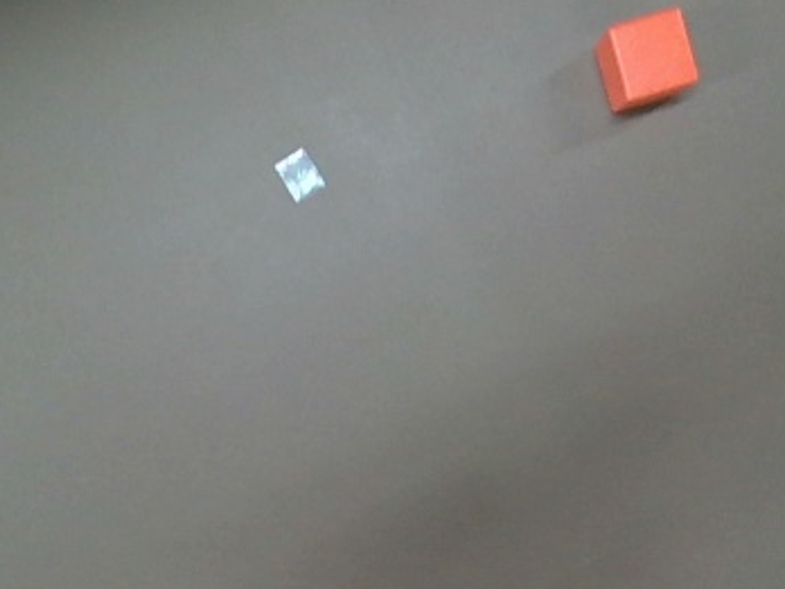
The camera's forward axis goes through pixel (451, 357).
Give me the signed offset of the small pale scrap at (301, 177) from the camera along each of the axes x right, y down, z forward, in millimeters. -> [-105, -126, 611]
